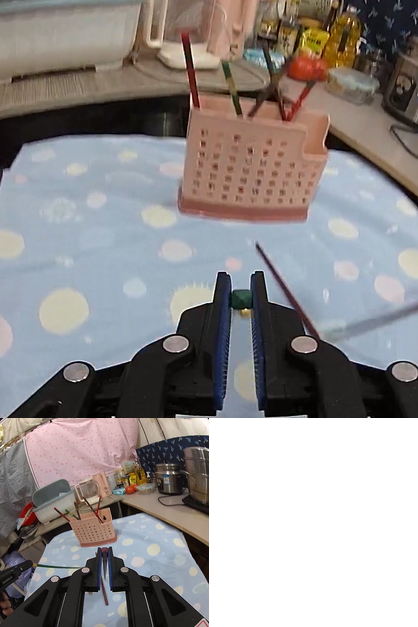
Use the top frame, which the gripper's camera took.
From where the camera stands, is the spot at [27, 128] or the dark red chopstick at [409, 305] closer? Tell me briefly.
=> Closer: the dark red chopstick at [409, 305]
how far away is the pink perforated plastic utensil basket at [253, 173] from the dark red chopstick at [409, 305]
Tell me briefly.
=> roughly 266 mm
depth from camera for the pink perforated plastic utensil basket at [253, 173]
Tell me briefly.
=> Roughly 398 mm.
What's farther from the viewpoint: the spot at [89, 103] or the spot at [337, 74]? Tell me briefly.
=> The spot at [337, 74], it's more distant.
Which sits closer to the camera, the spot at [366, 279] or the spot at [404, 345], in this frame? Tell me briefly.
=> The spot at [404, 345] is nearer.
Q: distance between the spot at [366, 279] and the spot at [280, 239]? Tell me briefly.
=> My estimate is 125 mm.
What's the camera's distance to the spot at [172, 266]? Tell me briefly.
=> It's about 360 mm away.
